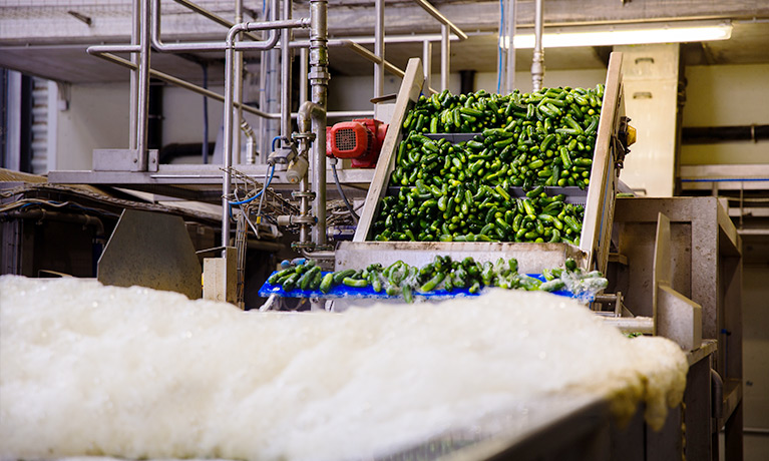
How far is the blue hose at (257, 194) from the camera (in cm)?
396.6
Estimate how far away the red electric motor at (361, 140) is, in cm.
459.0
